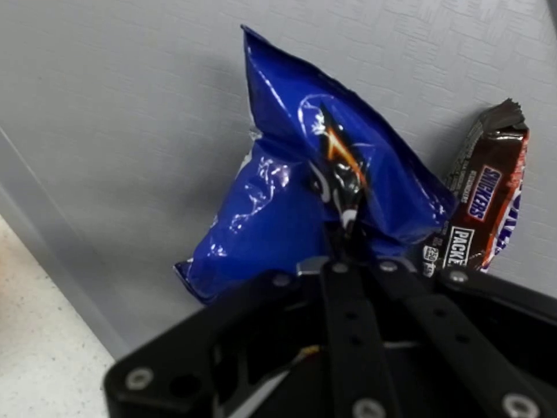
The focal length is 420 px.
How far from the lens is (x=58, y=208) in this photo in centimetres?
23.4

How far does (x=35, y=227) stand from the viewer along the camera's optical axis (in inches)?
8.87

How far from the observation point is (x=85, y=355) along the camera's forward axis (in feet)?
0.901

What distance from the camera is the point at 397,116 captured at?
0.214 meters

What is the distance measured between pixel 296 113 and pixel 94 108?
127 millimetres

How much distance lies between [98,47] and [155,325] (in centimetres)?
16.2

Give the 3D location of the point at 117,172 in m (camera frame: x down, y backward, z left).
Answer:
(-0.020, -0.226, 0.087)

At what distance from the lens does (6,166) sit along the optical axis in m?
0.219

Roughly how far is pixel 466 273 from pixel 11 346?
0.283 m

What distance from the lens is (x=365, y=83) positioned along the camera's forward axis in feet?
0.684

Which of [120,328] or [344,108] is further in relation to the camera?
[120,328]

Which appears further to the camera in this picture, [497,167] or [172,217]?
[172,217]

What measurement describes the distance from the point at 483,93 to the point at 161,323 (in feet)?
0.723

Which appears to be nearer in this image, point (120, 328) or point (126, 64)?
point (126, 64)

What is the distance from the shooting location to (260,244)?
0.157 m

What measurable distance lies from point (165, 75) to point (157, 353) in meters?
0.156

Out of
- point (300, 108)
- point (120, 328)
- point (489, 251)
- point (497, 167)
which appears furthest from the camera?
point (120, 328)

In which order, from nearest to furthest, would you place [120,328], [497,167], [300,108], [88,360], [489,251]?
[300,108] → [497,167] → [489,251] → [120,328] → [88,360]

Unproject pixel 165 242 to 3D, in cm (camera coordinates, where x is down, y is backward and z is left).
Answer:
(1.9, -24.1, 6.5)

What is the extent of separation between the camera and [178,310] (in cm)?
25.7

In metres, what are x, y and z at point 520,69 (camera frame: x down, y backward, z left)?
(-0.066, -0.206, -0.115)

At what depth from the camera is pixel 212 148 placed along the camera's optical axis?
221 mm

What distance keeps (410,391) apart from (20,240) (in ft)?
0.720
